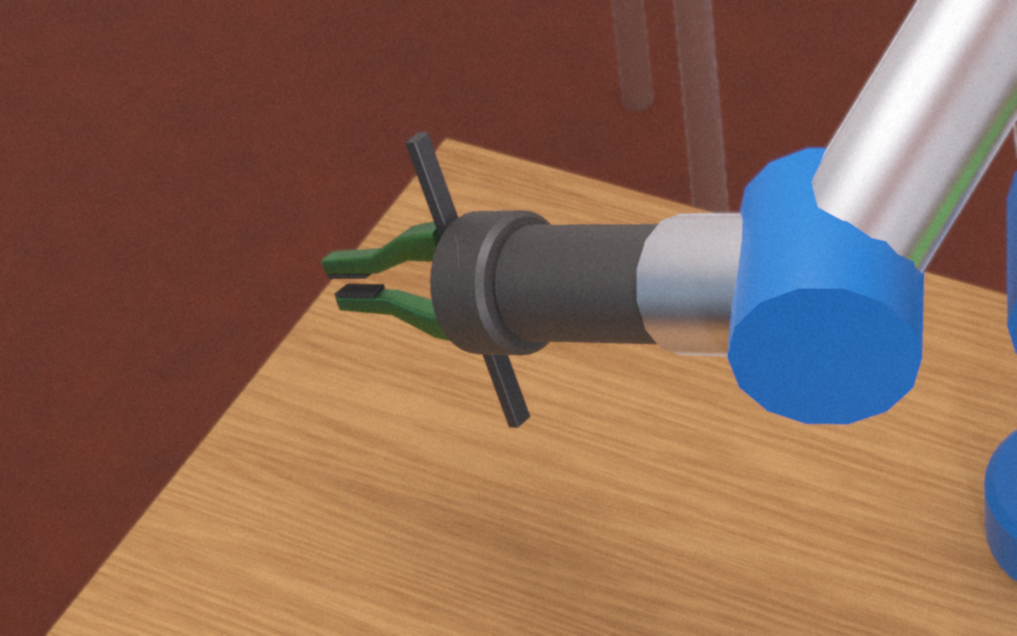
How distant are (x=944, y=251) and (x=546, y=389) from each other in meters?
1.408

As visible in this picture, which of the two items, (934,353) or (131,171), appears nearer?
(934,353)

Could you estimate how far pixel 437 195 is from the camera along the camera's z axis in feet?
4.520

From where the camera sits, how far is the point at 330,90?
3.214 m

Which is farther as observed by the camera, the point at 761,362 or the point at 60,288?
the point at 60,288

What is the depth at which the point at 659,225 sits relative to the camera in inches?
51.67

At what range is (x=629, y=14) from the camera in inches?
120.81

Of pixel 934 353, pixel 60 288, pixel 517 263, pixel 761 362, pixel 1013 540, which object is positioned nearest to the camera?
pixel 761 362

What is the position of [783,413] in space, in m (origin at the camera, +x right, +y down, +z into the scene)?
(0.101, 0.035, 1.272)

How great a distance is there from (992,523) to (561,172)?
0.338 m

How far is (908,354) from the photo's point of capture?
1.245 meters

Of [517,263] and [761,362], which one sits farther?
[517,263]

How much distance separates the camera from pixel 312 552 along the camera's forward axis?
1546 millimetres

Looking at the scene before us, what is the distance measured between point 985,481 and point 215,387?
4.983ft

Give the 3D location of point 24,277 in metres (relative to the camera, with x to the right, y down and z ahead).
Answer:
(-0.431, -0.036, 3.069)

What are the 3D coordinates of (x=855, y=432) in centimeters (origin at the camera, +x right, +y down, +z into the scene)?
(15.7, 5.2, 156.4)

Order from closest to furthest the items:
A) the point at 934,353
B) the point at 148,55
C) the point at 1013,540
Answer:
the point at 1013,540
the point at 934,353
the point at 148,55

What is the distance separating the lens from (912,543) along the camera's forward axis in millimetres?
1512

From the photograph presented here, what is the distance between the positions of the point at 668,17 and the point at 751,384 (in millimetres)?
2000

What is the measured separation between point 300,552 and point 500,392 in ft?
0.587

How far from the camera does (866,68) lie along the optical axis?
315.4 centimetres

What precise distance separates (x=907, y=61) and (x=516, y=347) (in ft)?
0.692

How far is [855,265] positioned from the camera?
1236 mm
